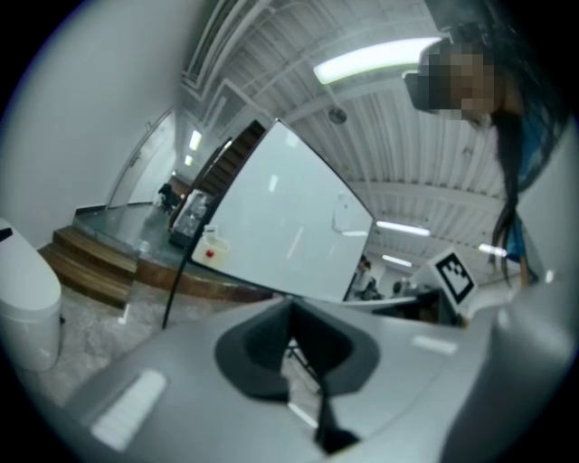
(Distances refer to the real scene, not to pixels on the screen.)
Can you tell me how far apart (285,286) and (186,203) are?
253.0cm

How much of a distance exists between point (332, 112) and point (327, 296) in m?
1.776

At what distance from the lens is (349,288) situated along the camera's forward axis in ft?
3.811

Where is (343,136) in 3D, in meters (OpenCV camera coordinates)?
(0.784, -1.460, 1.734)

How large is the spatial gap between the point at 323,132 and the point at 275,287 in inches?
88.01

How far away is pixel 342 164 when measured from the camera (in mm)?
2327

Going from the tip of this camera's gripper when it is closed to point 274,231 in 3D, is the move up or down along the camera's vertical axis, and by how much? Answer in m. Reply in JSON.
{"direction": "up", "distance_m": 0.062}

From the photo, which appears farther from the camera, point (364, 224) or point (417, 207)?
point (417, 207)

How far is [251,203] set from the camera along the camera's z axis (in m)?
0.659

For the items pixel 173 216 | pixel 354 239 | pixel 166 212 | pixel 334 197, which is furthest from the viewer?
pixel 166 212

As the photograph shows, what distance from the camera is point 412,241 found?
339.6 centimetres

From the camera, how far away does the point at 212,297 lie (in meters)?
1.643

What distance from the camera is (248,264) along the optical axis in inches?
26.68

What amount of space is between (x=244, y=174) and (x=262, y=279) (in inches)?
22.35

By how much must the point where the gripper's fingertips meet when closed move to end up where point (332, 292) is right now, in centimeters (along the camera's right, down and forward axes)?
(32.9, 43.9, 92.9)

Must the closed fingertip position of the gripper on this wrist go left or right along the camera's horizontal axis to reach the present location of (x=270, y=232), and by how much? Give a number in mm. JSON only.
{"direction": "left", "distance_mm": 122}

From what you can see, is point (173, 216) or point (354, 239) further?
point (173, 216)

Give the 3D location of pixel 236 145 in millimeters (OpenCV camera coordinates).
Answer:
(-1040, -1667, 2233)

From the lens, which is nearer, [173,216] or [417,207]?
[417,207]

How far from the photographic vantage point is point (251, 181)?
2.125 ft

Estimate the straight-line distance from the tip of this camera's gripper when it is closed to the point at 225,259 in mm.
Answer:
613

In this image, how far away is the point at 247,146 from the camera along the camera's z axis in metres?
2.324

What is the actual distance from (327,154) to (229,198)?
226.9 cm

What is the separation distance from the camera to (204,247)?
1.565 feet

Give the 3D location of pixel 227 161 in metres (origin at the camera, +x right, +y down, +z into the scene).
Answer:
(-1.333, -1.492, 2.512)

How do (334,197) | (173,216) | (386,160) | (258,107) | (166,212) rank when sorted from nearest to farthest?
(334,197) < (258,107) < (386,160) < (173,216) < (166,212)

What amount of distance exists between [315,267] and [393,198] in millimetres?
2635
